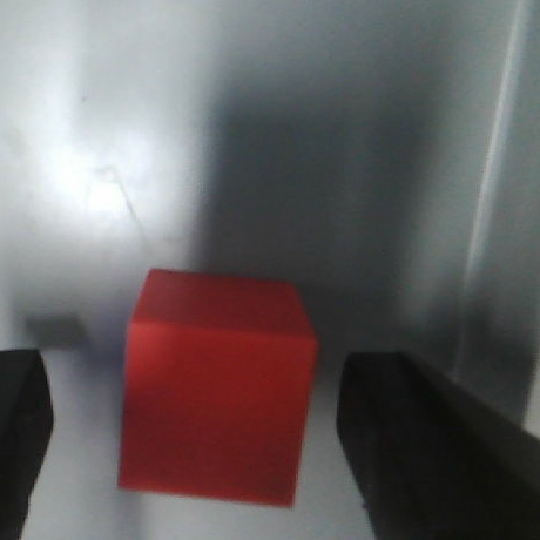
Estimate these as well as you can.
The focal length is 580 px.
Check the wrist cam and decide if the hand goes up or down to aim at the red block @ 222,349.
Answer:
Up
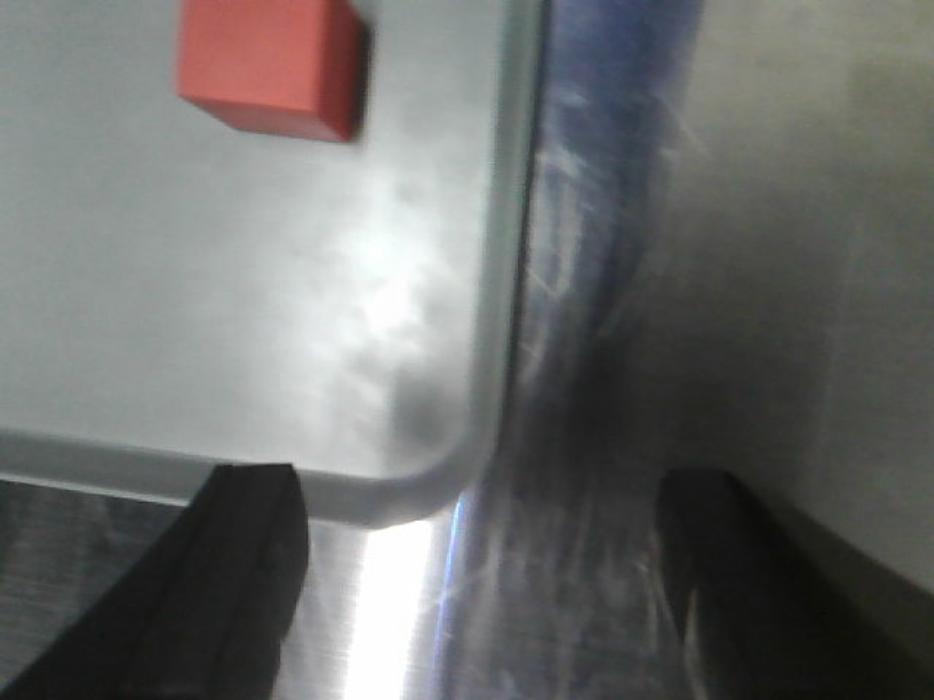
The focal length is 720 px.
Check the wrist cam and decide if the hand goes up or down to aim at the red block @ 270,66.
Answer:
Up
